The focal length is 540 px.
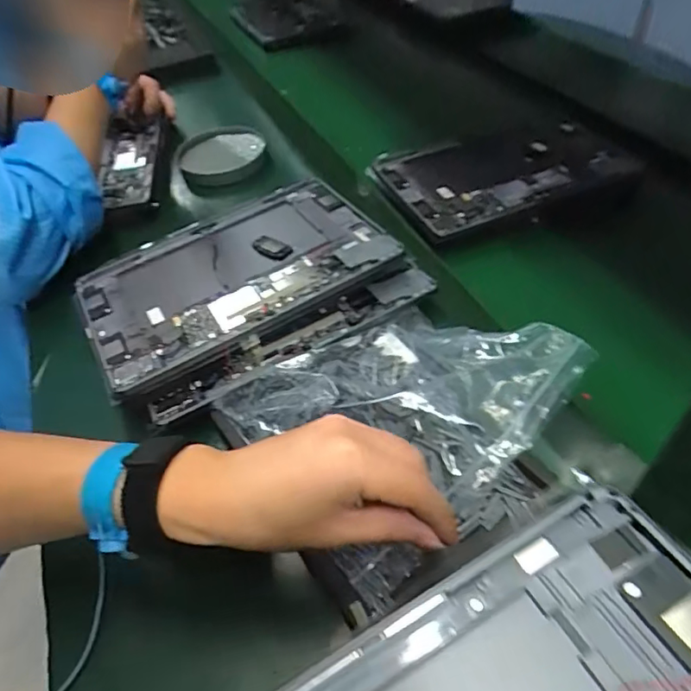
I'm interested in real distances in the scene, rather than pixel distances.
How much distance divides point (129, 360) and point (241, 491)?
19.1 cm

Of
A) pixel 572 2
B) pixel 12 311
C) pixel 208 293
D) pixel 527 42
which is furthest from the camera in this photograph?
pixel 527 42

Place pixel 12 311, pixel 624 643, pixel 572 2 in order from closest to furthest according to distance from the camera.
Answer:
pixel 624 643 < pixel 12 311 < pixel 572 2

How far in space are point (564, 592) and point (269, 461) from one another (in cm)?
14.9

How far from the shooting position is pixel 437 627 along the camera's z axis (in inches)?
5.96

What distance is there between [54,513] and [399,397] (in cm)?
20.9

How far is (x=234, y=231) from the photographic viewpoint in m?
0.520

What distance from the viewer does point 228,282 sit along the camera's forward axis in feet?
1.499

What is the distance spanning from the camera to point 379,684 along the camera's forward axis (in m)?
0.147

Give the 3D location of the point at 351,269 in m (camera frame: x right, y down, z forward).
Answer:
(0.005, -0.062, 0.441)

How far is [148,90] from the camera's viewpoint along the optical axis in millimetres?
692

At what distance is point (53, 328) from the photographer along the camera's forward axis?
53.9cm

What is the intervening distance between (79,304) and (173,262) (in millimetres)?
88

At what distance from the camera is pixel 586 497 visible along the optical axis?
168mm

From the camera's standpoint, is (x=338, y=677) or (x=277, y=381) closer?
(x=338, y=677)

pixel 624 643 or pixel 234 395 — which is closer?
pixel 624 643

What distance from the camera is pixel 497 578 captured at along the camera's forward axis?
16.1 centimetres

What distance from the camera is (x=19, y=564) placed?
83.8 centimetres

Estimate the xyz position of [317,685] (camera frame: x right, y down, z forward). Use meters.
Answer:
(-0.008, 0.092, 0.147)

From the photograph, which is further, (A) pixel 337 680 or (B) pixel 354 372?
(B) pixel 354 372

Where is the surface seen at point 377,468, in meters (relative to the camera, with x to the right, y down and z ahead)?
(0.015, 0.058, 0.254)

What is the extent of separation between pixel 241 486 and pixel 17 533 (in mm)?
140

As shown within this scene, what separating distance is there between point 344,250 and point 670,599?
1.193 feet
